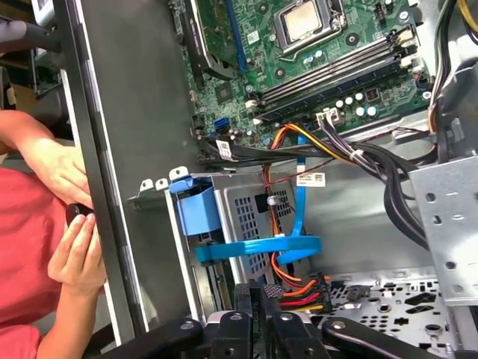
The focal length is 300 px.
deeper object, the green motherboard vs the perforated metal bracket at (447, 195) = the green motherboard
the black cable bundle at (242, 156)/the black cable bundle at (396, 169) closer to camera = the black cable bundle at (396, 169)
